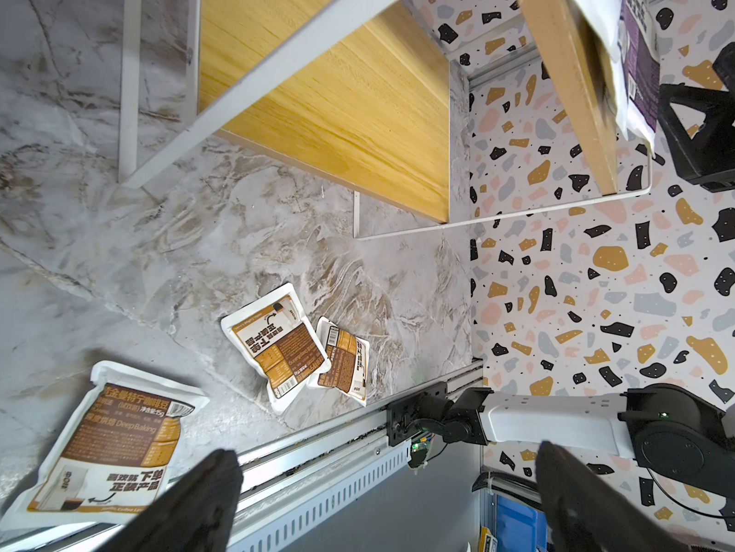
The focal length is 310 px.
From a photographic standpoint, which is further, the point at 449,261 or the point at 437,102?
the point at 449,261

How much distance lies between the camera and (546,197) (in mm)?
737

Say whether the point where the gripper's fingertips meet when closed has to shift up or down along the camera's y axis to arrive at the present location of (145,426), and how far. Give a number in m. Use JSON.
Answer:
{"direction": "down", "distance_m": 0.065}

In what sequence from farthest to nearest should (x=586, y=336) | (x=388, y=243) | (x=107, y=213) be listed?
(x=586, y=336) → (x=388, y=243) → (x=107, y=213)

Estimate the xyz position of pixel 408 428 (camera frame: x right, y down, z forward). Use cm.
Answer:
(7.6, 26.0, 54.9)

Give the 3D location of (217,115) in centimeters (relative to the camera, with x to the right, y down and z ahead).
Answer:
(-7.9, -8.0, 17.4)

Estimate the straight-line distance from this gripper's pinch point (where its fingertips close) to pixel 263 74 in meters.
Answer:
0.15

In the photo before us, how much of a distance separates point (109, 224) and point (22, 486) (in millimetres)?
195

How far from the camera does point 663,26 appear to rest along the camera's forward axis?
0.59 meters

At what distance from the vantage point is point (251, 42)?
0.21 m

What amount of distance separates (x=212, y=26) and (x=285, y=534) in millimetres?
480

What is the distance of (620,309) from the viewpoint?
0.63 meters

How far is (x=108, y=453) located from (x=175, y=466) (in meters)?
0.07

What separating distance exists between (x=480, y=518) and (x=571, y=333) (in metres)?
0.52

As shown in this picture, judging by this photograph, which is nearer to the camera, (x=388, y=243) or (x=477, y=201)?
(x=388, y=243)

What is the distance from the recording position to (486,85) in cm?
84.6

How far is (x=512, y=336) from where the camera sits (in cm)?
77.7

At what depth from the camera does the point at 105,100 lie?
28.7 centimetres

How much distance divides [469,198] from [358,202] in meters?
0.41

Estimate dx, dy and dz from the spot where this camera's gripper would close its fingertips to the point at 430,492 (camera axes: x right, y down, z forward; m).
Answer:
(0.125, 0.367, 0.526)

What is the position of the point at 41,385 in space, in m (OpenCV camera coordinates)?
(-0.248, 0.078, 0.251)

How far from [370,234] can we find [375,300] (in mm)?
104

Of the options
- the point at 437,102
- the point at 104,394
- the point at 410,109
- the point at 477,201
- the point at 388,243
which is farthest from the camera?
the point at 477,201

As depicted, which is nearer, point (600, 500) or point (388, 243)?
point (600, 500)

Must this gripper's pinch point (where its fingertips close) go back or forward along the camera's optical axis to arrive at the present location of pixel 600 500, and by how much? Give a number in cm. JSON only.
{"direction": "back", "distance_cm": 3.0}

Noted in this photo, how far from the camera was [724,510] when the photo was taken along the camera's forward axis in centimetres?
51.1

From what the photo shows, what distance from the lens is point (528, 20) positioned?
0.347 feet
